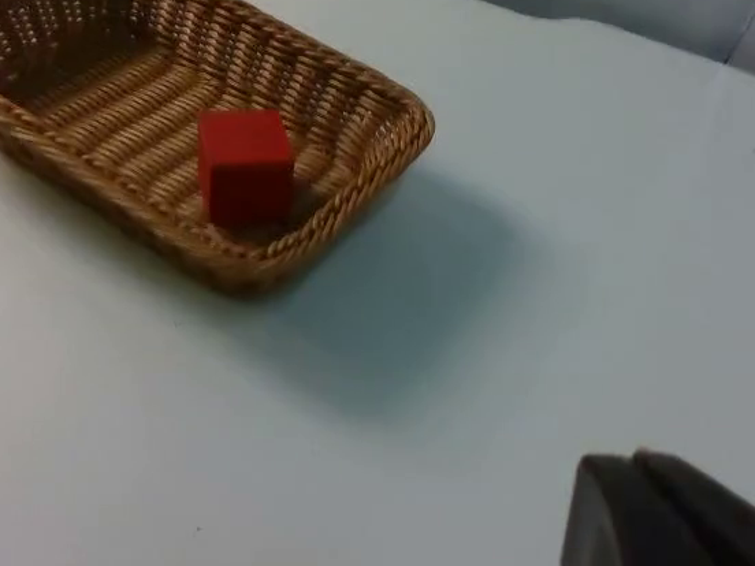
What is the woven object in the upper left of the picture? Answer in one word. Basket
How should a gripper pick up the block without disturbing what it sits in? Grip opposite sides, lift straight up
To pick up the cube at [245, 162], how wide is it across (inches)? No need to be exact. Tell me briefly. 2 inches, roughly.
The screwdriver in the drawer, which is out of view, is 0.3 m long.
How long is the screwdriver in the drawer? 0.3 m
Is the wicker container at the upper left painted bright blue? No, the wicker container is brown.
